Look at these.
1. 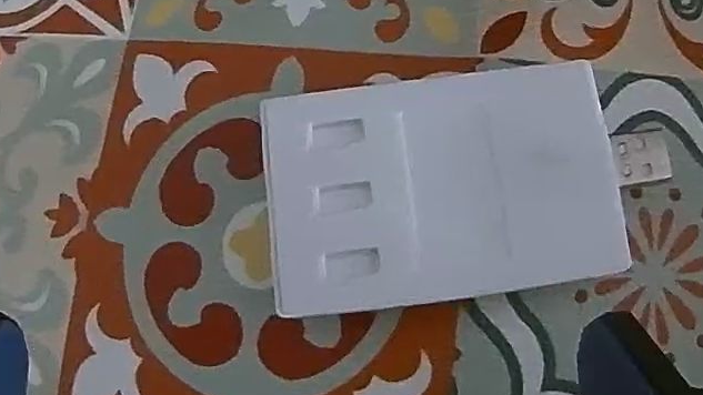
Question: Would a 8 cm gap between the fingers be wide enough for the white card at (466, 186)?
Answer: Yes.

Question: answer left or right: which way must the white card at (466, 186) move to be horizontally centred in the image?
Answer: Left.

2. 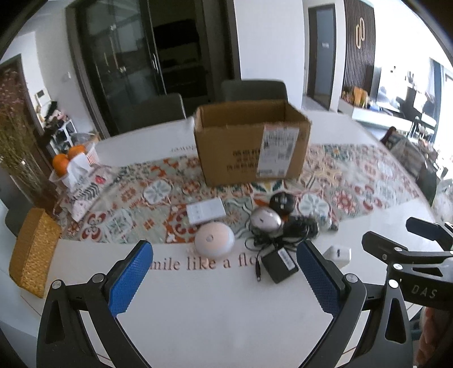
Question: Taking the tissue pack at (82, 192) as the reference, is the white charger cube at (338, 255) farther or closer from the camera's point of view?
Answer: Closer.

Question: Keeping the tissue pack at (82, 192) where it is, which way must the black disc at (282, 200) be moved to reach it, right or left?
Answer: Left.

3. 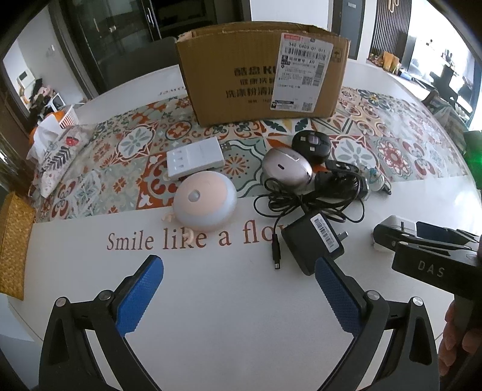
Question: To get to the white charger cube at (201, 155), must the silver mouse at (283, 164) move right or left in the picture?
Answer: Left.

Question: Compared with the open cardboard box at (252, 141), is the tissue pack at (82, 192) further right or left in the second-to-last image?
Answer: Left.

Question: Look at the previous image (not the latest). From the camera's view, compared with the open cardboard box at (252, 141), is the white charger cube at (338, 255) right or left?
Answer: Right.

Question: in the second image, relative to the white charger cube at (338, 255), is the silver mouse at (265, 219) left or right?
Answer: Left.

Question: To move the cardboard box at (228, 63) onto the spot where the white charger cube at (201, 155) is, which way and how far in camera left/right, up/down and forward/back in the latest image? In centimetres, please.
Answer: Left by 3.5 cm, down by 11.4 cm and forward by 5.0 cm.

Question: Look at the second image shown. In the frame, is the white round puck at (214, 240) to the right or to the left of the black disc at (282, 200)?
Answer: Left.

